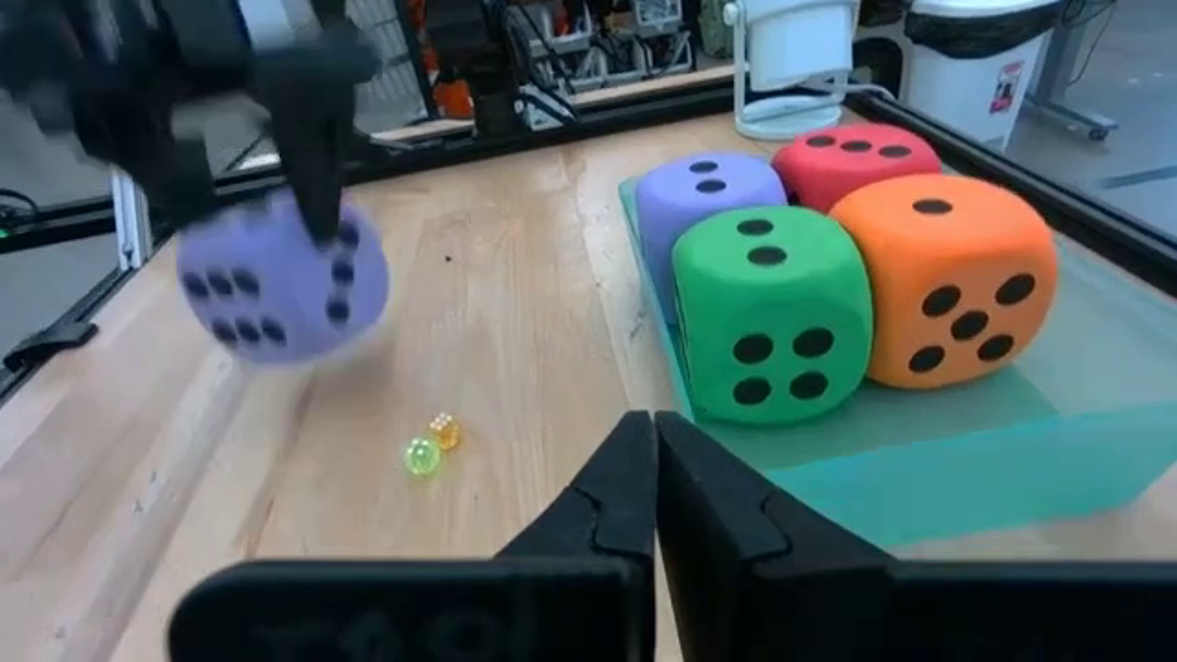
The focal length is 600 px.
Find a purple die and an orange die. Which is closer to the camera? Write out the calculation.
Purple die: at (287, 295), depth ≈ 32.0 cm
Orange die: at (953, 241), depth ≈ 24.8 cm
Comparison: 24.8 < 32.0
Closer: orange die
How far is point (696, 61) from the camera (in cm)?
219.7
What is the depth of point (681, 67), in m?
2.187
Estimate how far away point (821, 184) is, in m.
0.321
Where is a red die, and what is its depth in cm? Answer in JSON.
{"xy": [843, 157], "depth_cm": 32.8}
